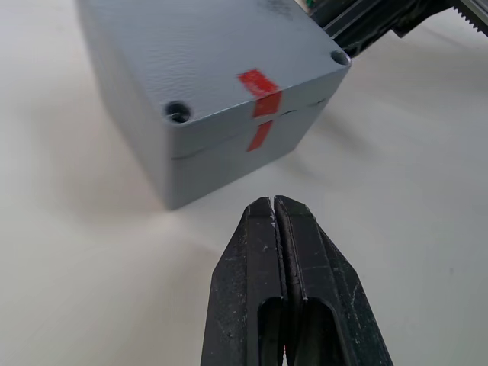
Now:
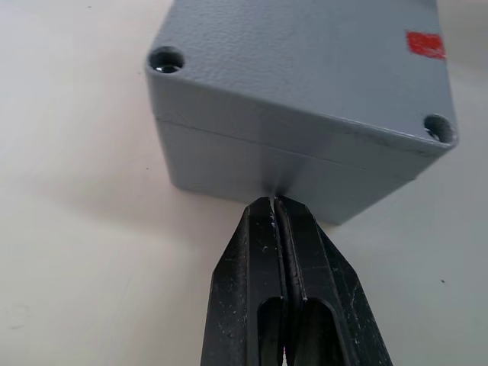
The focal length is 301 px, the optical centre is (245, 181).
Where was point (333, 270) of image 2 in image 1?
on the gripper
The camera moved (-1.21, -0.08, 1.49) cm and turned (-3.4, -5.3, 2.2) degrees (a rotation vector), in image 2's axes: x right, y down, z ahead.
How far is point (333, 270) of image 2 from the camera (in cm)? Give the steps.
Same point in image 1: it moves with the camera, so can't triangulate
Estimated depth: about 6.4 cm
